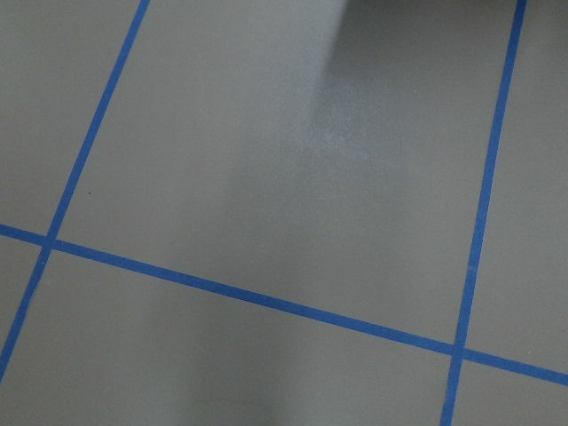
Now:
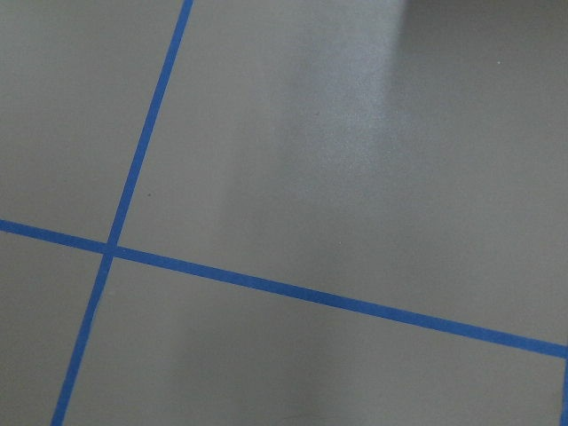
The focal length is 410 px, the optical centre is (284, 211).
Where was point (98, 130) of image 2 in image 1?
[45, 129]
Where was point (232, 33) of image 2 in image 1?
[178, 47]
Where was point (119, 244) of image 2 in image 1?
[58, 238]
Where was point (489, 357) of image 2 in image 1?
[387, 351]
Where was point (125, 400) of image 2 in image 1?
[55, 383]
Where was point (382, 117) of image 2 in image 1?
[309, 133]
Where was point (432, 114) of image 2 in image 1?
[354, 133]
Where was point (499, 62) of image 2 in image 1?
[415, 90]
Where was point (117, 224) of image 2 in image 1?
[57, 218]
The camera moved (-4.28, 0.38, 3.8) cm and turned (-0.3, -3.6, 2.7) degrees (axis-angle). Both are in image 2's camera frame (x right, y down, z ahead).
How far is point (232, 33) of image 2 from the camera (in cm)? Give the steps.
Same point in image 1: (178, 47)
Lens distortion: small
Without the rotation = (178, 47) rotated by (0.3, 3.6, -2.7) degrees = (197, 51)
Parallax in x = 197 - 232 = -35 px
Pixels from centre = 197 - 284 = -87 px
Depth = (focal length * move right - pixels from centre * move ahead) / parallax = (410 * (-4.28) - (-87) * 3.8) / (-35) = (-1754.8 - (-330.6)) / (-35) = -1424.2 / (-35) = 40.7 cm
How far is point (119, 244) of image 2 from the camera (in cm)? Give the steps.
Same point in image 1: (58, 238)
Lens distortion: small
Without the rotation = (58, 238) rotated by (0.3, 3.6, -2.7) degrees = (92, 245)
Parallax in x = 92 - 119 = -27 px
Pixels from centre = 92 - 284 = -192 px
Depth = (focal length * move right - pixels from centre * move ahead) / parallax = (410 * (-4.28) - (-192) * 3.8) / (-27) = (-1754.8 - (-729.6)) / (-27) = -1025.2 / (-27) = 38.0 cm
